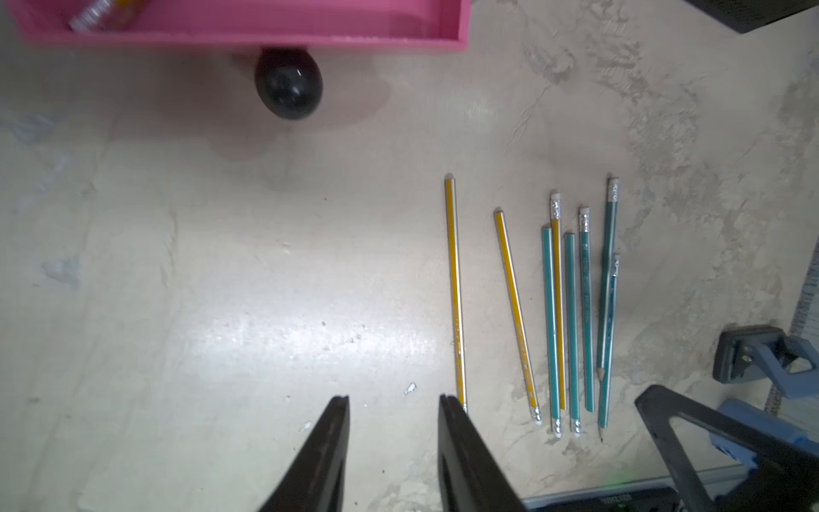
[INFO] vertical gripper jog to the yellow pencil at (499,212) in wrist frame: 13 millimetres up.
[INFO] required lateral move for the yellow pencil at (499,212): Right.
[INFO] fingers to the yellow pencil at (499,212) forward along the gripper's pointing direction: 146 millimetres.
